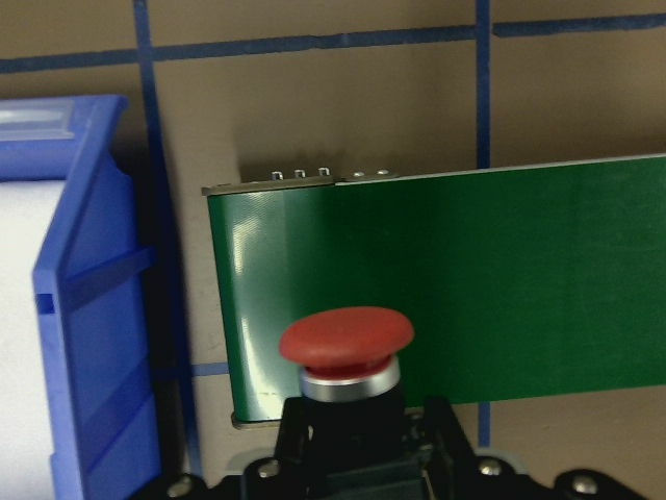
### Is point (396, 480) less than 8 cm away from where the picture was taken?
No

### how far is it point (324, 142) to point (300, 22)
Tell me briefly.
approx 8.3 cm

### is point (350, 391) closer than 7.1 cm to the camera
No

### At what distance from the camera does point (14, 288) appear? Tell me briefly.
It's roughly 34.1 cm from the lens.

